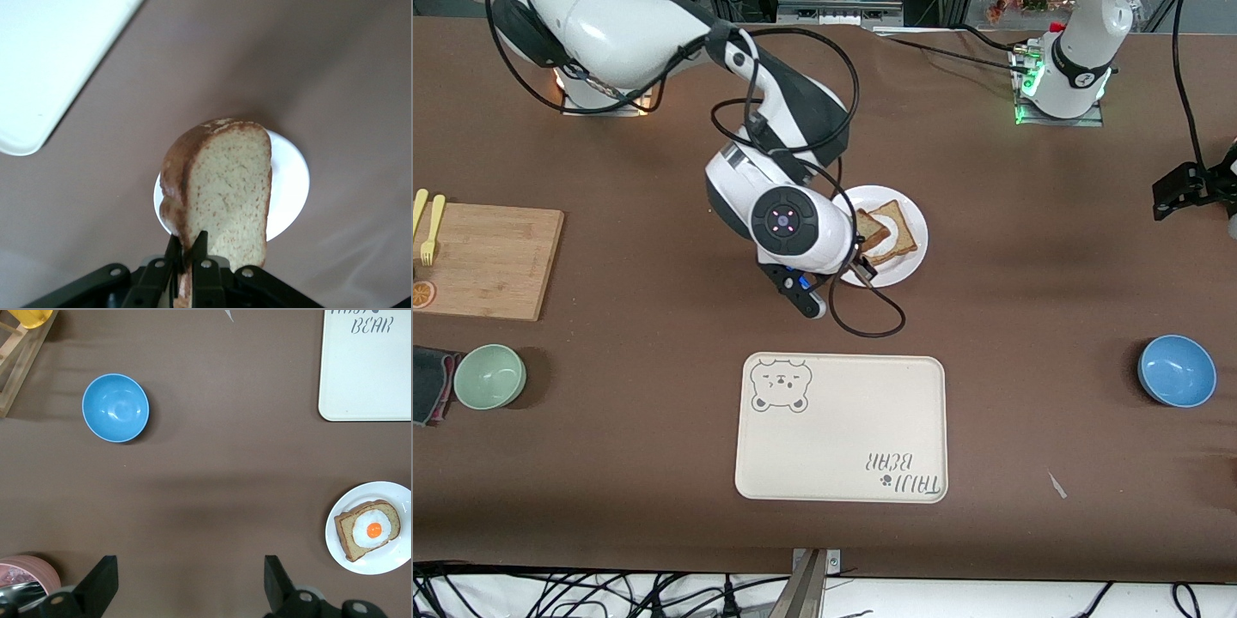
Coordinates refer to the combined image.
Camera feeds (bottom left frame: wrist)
the blue bowl seen at (x=115, y=408) depth value (inches)	21
the blue bowl seen at (x=115, y=408) - width (inches)	5
